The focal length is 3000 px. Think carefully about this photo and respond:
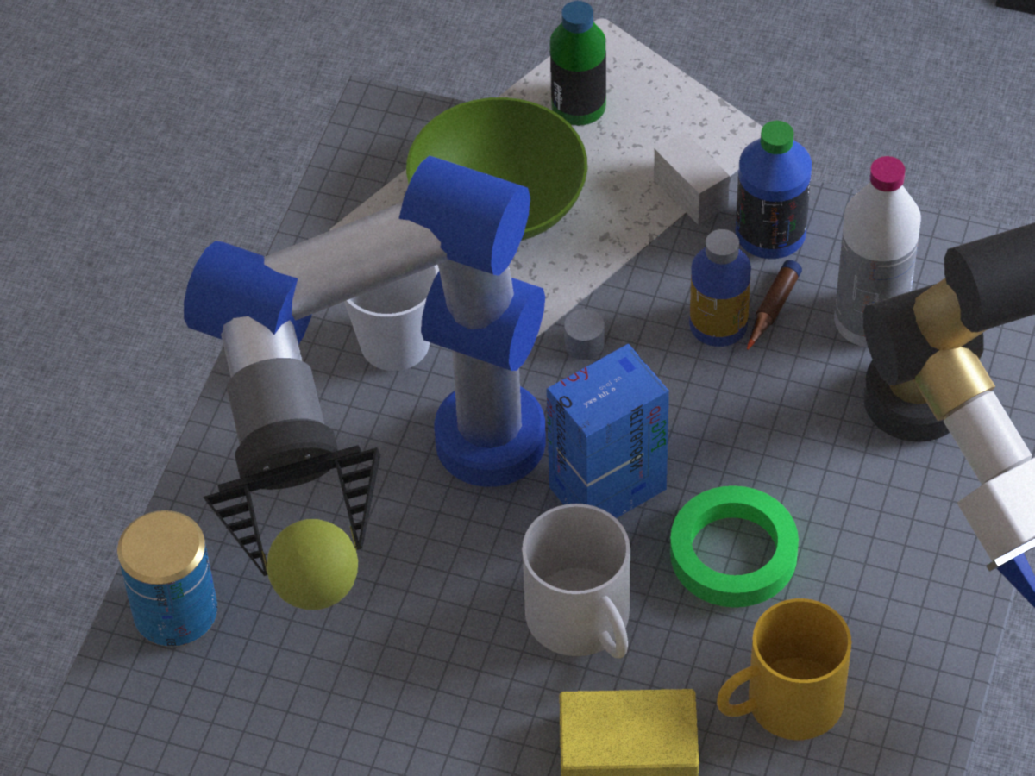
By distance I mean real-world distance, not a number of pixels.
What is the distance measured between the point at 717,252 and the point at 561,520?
0.982 ft

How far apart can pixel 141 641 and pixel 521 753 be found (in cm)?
35.0

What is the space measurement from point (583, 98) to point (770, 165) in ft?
0.795

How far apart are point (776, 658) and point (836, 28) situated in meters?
1.814

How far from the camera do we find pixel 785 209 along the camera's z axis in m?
2.778

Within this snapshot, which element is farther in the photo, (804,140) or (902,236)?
(804,140)

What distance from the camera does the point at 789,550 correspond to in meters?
2.614

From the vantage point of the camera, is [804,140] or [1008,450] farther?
[804,140]

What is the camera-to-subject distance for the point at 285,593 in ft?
7.604

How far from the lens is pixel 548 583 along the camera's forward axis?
2625mm

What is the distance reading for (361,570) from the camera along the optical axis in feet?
8.669

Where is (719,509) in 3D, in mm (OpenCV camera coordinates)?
(179, 107, 2651)

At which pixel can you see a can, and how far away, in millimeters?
(167, 578), 2514 millimeters

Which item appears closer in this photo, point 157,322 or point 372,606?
point 372,606

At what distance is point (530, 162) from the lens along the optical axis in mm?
2900

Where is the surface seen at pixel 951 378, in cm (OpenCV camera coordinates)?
(35.7, -0.8, 246.4)

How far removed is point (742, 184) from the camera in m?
2.778

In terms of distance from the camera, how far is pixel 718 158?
290.8cm
